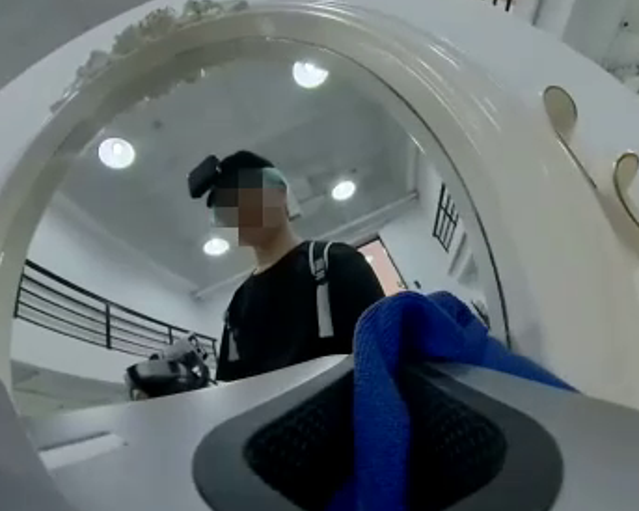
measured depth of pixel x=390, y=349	0.100 metres
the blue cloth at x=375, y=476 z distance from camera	0.074 metres
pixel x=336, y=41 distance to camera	0.219 metres
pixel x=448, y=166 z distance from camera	0.155 metres
